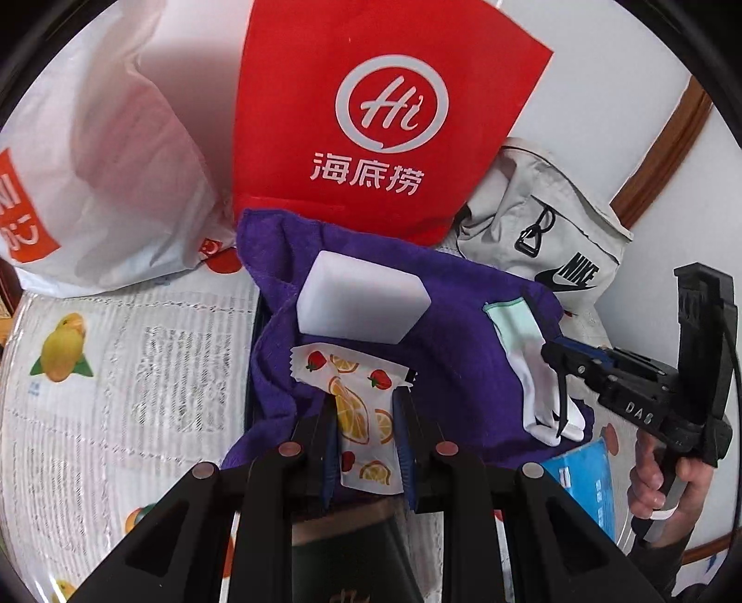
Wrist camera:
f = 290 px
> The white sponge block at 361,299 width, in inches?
2.2 inches
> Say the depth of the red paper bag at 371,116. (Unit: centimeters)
17.0 centimeters
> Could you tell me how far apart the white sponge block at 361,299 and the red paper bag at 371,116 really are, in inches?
5.4 inches
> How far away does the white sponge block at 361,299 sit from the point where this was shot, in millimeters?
181 millimeters
